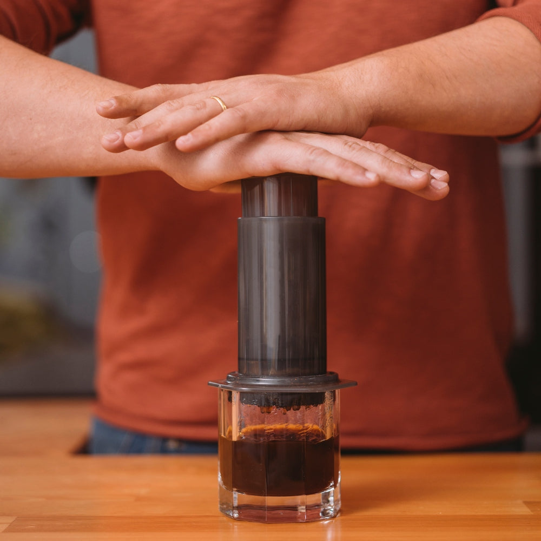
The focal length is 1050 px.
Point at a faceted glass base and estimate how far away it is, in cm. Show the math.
Location: (280, 506)
Endpoints: (219, 506), (338, 507)
Apparent span = sqrt((338 - 219)**2 + (507 - 506)**2) = 119 px
Real span ~ 8.8 cm
Distance = focal length * real span / apparent span = 1050 * 8.8 / 119 = 77.6 cm
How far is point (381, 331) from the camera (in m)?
1.07
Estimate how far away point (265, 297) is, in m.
0.78
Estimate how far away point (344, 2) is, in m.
1.04
